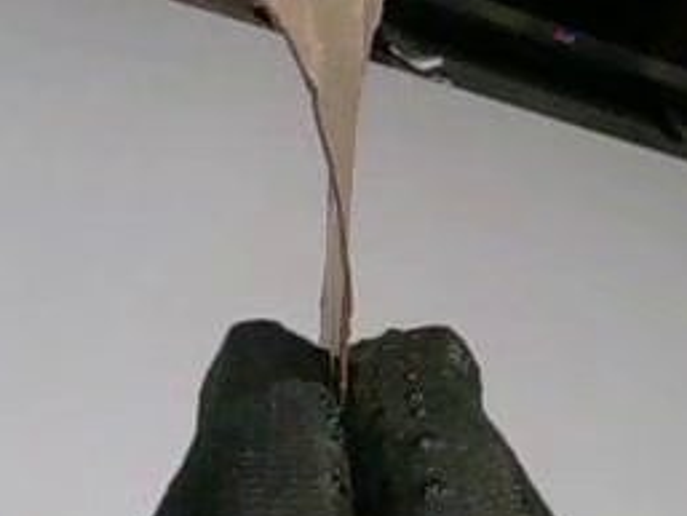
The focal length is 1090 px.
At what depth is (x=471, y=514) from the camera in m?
0.07

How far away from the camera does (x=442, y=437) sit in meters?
0.08

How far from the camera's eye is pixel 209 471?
0.231ft

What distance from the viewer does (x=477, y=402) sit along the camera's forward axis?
0.09 meters
